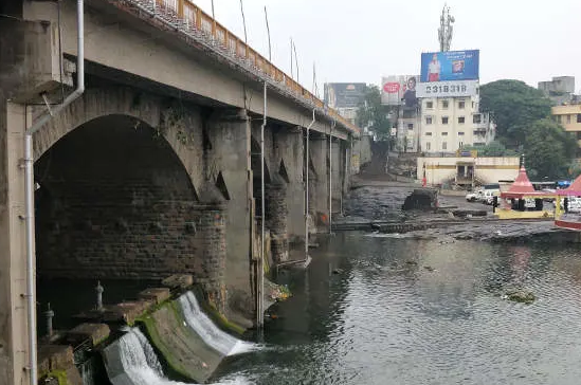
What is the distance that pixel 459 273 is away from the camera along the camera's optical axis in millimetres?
35378

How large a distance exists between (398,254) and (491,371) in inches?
915

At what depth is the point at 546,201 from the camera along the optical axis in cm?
6760

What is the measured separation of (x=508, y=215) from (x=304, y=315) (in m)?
35.8

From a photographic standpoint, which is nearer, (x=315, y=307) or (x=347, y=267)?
(x=315, y=307)

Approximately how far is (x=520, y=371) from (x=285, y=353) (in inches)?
279

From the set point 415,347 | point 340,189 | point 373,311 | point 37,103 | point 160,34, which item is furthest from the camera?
point 340,189

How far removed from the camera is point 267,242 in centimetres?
3621

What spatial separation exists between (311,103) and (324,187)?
1608cm

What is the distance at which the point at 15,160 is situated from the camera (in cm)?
983

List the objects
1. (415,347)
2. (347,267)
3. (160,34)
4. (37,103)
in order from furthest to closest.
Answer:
(347,267)
(415,347)
(160,34)
(37,103)

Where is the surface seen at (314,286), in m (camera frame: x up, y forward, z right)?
(-4.51, 32.44, 1.18)

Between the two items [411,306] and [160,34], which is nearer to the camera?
[160,34]

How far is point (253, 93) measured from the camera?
26800 millimetres

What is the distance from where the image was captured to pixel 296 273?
3589 cm

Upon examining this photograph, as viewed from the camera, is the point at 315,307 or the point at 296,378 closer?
the point at 296,378

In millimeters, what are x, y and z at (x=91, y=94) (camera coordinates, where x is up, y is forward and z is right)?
(2299, 16313, -4688)

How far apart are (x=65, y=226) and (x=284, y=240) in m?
17.5

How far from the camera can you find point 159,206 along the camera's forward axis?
79.1 feet

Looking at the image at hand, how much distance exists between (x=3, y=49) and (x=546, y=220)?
175 ft

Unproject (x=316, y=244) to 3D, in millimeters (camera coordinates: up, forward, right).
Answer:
(-3549, 45717, 1799)

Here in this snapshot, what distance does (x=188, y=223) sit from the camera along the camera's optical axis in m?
24.0

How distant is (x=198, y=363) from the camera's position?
19.1 metres
